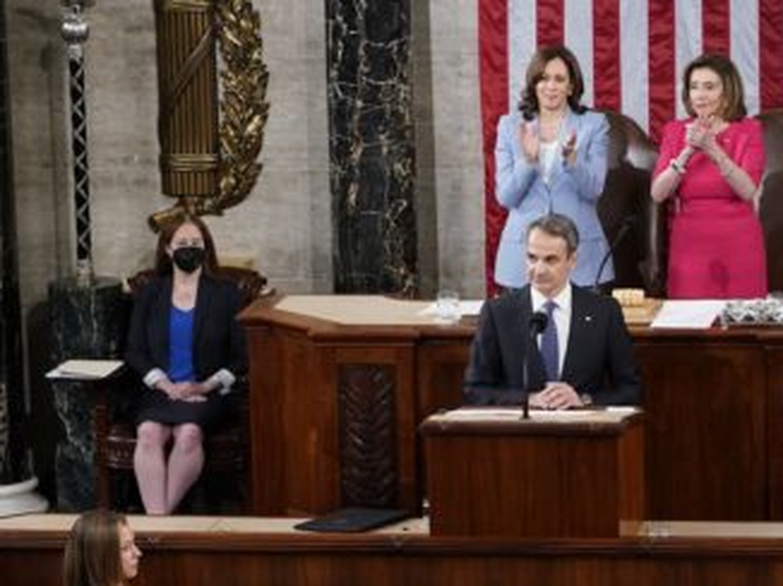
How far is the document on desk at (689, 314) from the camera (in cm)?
2316.4
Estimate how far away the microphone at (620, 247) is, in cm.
2754.7
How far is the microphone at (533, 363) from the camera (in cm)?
2055.5
